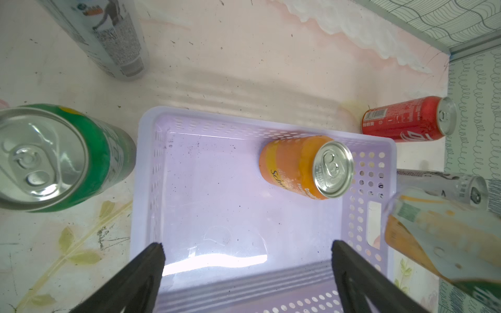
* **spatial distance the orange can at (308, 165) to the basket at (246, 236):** 16cm
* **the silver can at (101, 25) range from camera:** 12cm
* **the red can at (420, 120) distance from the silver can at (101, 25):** 39cm
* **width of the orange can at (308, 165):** 6cm
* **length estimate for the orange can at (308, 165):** 11cm
